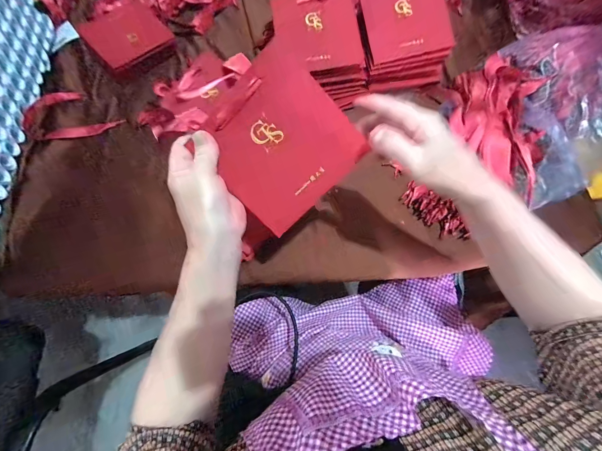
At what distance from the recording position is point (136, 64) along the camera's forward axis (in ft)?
1.80

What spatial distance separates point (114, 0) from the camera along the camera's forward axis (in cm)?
67.3

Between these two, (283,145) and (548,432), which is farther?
(283,145)

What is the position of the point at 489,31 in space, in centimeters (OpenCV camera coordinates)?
(40.9, -42.3, 61.4)

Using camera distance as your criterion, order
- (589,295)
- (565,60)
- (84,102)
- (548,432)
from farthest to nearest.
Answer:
(84,102)
(565,60)
(589,295)
(548,432)

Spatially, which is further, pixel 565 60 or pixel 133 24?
pixel 133 24

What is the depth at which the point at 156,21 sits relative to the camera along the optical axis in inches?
23.01

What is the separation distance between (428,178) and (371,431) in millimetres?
223

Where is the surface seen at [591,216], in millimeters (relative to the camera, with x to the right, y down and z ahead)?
(483, -15, 470)

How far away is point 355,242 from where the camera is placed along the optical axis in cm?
46.5

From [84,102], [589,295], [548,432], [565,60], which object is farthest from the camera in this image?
[84,102]

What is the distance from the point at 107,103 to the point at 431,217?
25.56 inches

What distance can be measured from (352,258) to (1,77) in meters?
0.68

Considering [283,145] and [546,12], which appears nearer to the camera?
[283,145]

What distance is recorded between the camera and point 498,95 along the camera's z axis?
0.46 m

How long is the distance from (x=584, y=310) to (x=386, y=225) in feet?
0.81

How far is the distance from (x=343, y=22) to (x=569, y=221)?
1.735 ft

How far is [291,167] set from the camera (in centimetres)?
30.4

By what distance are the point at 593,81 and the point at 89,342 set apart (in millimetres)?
1352

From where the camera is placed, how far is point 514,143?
43.8cm

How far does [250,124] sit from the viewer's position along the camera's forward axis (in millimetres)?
290

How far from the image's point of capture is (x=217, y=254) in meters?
0.27

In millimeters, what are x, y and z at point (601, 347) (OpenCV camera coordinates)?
(265, 108, 249)
